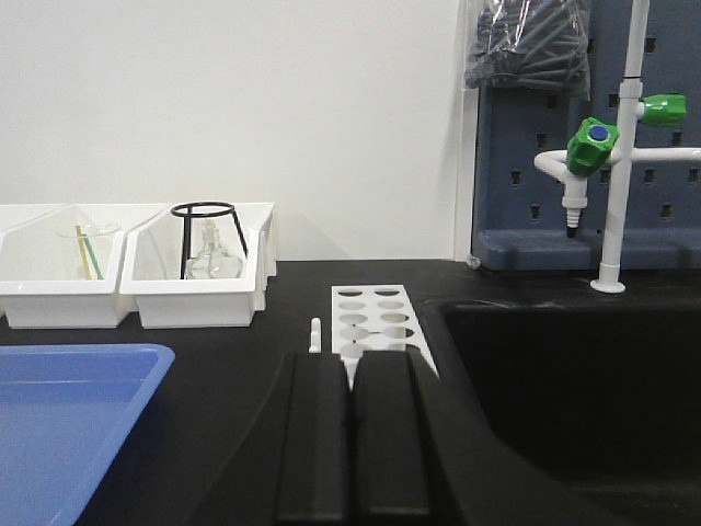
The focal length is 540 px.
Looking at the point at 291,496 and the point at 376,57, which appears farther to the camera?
the point at 376,57

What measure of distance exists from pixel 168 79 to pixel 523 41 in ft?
1.695

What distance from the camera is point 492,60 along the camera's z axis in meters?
0.737

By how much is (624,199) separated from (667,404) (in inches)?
10.96

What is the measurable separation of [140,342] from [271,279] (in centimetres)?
24.0

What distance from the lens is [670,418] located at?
29.14 inches

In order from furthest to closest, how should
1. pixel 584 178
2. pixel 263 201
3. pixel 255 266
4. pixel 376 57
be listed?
pixel 263 201 > pixel 376 57 > pixel 255 266 > pixel 584 178

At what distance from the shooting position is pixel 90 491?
0.341 m

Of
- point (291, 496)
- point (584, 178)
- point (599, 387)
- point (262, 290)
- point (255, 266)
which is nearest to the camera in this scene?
point (291, 496)

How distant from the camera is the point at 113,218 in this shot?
0.828 metres

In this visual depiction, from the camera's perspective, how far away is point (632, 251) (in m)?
0.795

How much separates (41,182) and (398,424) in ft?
3.109

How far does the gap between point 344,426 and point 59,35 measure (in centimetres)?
91.7

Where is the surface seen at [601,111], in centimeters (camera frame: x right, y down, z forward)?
(36.8, -20.4, 81.5)

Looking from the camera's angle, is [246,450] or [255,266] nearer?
[246,450]

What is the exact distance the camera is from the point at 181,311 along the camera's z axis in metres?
0.644

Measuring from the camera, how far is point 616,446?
75.2cm

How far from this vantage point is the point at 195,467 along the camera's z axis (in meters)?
0.414

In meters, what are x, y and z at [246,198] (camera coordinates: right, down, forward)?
(-0.171, -0.081, 0.885)

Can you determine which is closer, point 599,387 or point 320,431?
point 320,431

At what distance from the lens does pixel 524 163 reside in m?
0.841

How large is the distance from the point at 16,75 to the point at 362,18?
530 millimetres

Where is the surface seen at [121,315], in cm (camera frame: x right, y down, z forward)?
(-28.1, 8.0, 66.8)
